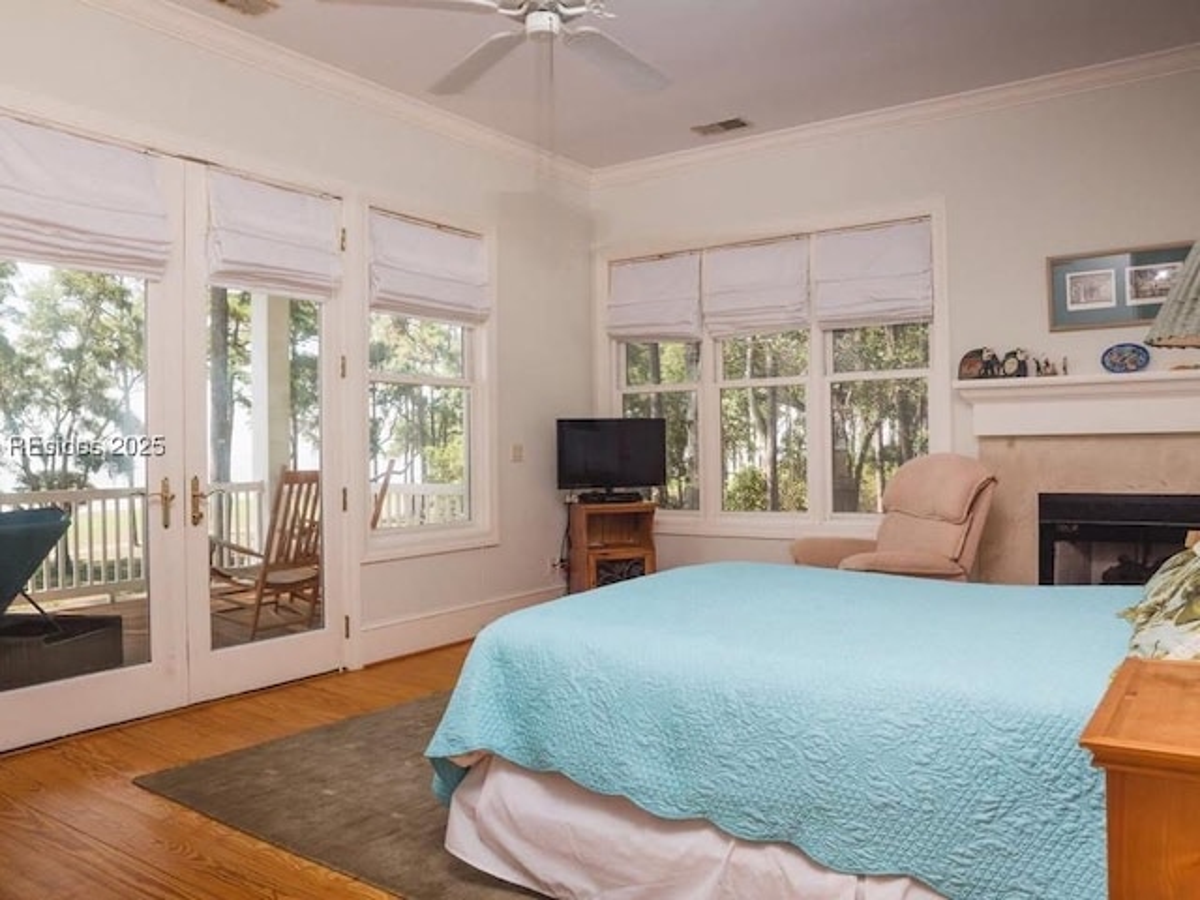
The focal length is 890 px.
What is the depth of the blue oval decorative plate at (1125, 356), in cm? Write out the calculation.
Endpoints: (1100, 358), (1150, 358)
Real size ≈ 24.3 cm
Size in the image = 1150 − 1100 = 50 px
Depth = focal length × real size ÷ size in the image = 890 × 24.3 ÷ 50 = 432.5 cm
